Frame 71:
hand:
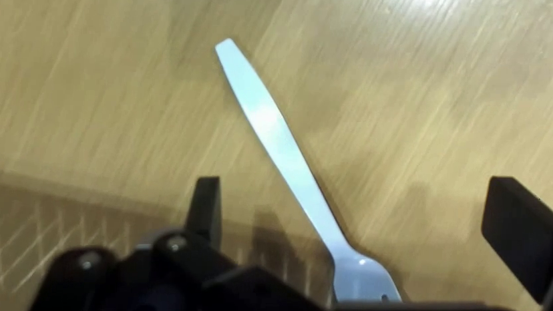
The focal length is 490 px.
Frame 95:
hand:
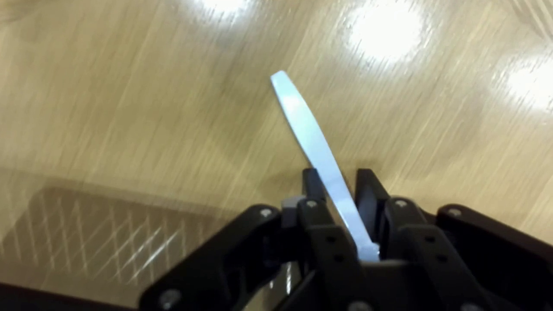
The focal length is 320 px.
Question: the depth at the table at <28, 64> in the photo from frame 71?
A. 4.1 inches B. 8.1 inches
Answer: B.

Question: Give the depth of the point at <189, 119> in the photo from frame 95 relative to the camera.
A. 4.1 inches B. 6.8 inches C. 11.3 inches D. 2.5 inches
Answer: B.

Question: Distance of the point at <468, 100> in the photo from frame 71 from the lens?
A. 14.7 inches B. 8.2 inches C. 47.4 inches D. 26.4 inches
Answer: B.

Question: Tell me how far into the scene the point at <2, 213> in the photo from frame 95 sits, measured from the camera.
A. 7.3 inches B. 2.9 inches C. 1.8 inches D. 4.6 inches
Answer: A.

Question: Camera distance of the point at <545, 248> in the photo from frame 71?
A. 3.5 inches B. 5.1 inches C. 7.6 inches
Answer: B.

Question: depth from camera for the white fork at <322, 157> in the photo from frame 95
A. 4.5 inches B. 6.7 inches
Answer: B.

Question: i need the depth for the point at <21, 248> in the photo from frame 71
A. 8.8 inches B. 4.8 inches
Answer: A.

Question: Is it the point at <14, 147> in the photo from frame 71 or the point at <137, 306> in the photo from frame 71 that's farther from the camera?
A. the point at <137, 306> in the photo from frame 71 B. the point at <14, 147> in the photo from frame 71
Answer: B.

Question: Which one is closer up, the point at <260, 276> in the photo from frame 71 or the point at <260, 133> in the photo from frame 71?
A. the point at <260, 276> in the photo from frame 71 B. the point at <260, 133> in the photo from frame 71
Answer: A.

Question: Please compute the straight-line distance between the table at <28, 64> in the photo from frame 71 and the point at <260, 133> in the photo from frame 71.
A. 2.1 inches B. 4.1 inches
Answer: B.

